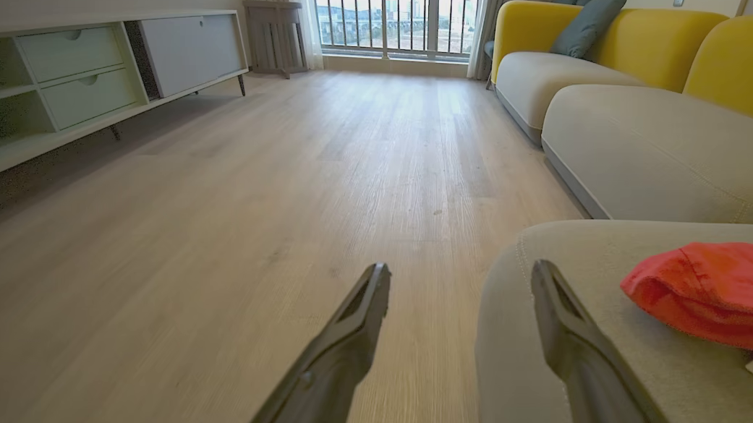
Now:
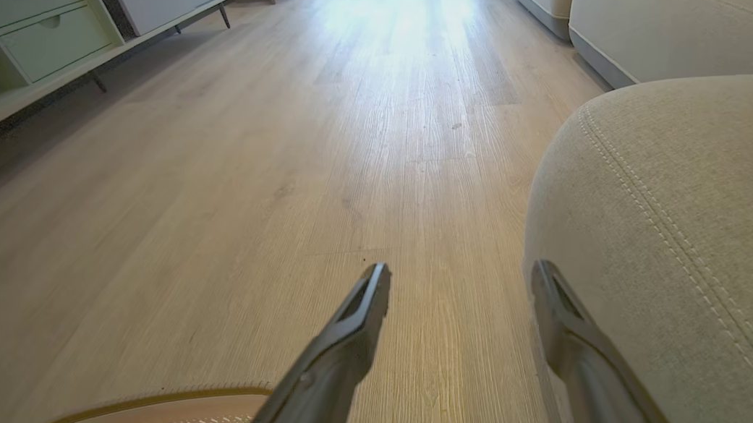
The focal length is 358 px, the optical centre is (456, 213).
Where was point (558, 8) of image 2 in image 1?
[534, 120]
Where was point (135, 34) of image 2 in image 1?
[160, 95]
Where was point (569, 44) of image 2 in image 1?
[541, 149]
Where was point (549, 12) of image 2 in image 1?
[526, 122]
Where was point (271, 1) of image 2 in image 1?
[286, 75]
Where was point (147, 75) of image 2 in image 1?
[161, 130]
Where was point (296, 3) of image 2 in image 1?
[308, 81]
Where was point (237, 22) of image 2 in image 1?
[252, 91]
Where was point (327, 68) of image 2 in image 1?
[330, 146]
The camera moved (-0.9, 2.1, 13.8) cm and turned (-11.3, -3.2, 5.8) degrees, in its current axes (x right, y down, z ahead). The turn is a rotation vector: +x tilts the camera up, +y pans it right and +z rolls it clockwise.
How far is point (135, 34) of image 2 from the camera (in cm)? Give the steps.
Same point in image 1: (160, 95)
Lens distortion: too large to triangulate
Depth ~ 141.8 cm
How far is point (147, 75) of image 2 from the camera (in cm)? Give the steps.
Same point in image 1: (161, 130)
Lens distortion: too large to triangulate
Depth ~ 161.6 cm
